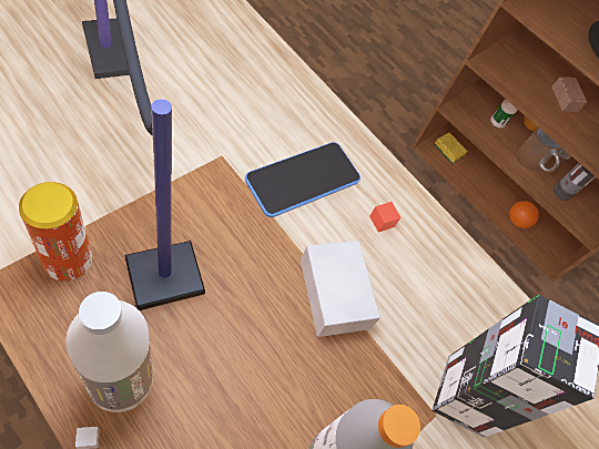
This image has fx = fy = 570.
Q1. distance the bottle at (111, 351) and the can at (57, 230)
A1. 6.2 in

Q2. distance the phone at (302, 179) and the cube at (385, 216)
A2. 4.9 in

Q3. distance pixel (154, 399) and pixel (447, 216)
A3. 17.9 in

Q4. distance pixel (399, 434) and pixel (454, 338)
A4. 11.7 in

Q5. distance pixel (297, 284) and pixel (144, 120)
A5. 11.9 in

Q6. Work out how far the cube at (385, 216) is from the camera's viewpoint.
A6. 29.5 in

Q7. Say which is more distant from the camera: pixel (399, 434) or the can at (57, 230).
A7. the can at (57, 230)

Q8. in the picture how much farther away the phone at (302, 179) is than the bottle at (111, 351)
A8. 12.5 in

